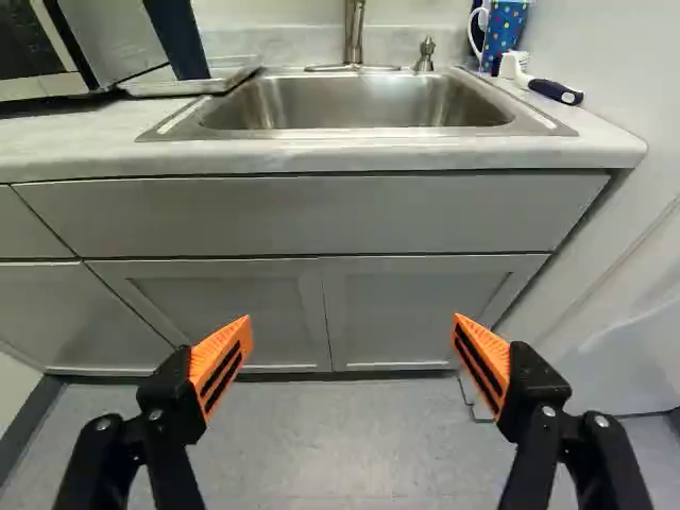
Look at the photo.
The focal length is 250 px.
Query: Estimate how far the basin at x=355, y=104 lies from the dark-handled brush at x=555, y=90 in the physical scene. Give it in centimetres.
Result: 44.5
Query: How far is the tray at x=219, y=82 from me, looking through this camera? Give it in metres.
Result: 0.511
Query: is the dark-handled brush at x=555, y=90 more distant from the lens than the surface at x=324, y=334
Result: no
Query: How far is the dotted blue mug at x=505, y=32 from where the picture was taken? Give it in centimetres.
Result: 58.7
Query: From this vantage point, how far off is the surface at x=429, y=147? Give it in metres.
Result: 0.342
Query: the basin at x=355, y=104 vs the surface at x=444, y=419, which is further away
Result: surface at x=444, y=419
